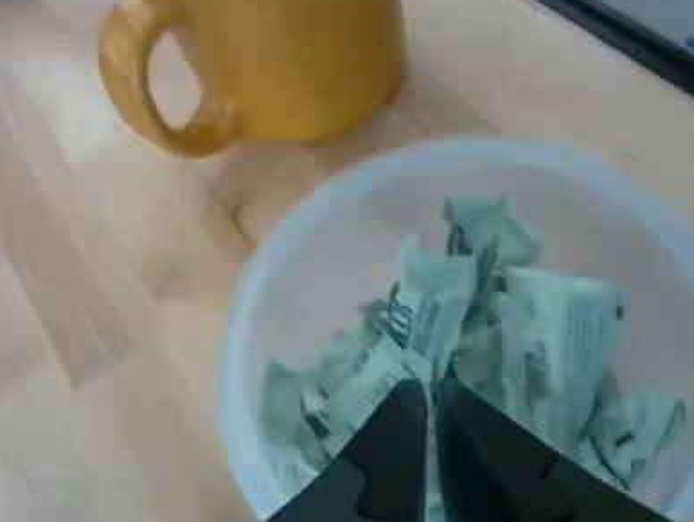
Q: What's the remaining forward stroke to the amber mug, in metres?
A: 0.139
Q: Quick one: lateral offset from the jaws to the amber mug, in metres?
A: 0.051 to the left
